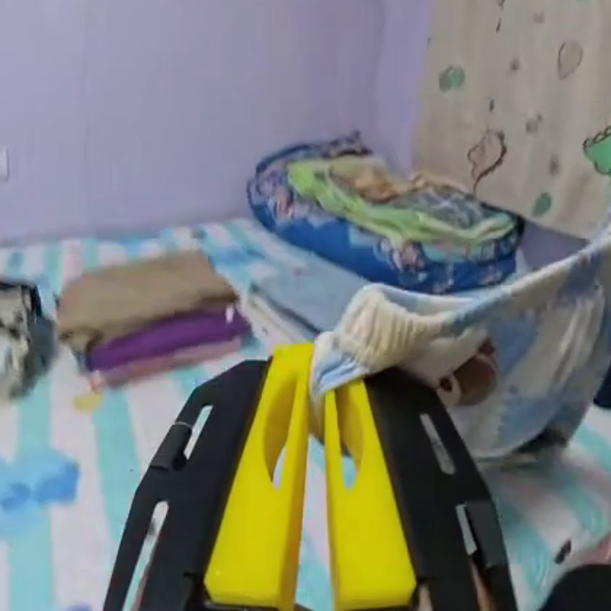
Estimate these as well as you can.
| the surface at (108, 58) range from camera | 1.68 meters |
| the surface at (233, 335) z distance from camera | 1.06 meters |
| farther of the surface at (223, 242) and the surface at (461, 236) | The surface at (223, 242) |
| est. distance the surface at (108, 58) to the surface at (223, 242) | 1.10 meters |
